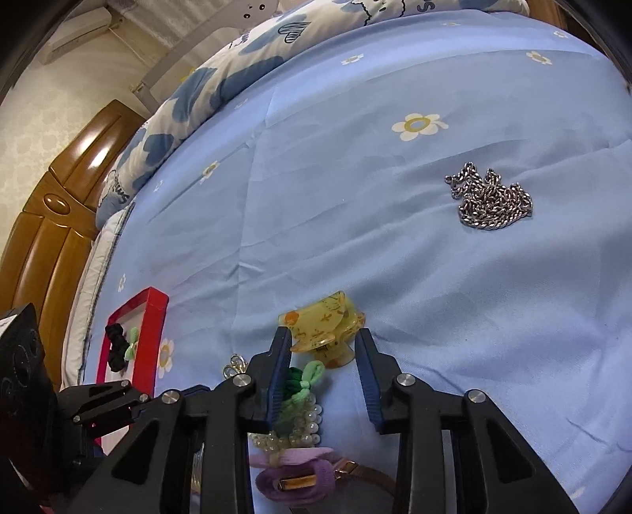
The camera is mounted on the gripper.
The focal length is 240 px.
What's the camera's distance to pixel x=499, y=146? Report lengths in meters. Roughly 0.128 m.
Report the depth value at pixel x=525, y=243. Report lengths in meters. Its depth is about 0.096 m.
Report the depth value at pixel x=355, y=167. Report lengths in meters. Its depth is about 0.186 m.
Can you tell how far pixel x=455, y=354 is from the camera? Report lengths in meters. Approximately 0.095 m.
